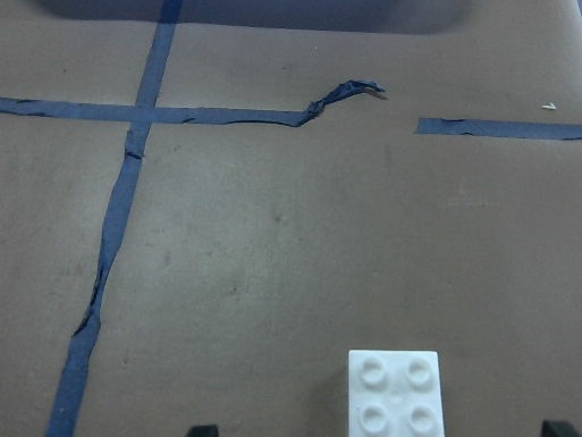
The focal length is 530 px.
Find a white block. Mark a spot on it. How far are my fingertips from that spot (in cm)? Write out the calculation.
Where the fingertips would meet: pixel (376, 436), depth ~ 16.0 cm
White block: pixel (395, 391), depth ~ 18.2 cm
Ahead = object depth - fingertip depth = 18.2 - 16.0 = 2.2 cm
Right of the fingertips ~ 0.8 cm
Down from the fingertips ~ -0.8 cm
Total distance = sqrt(ahead**2 + right**2 + down**2) = sqrt(2.2**2 + 0.8**2 + (-0.8)**2) = 2.5 cm
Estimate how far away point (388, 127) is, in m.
0.26
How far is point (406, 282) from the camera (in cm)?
22.3
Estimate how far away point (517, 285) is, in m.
0.22
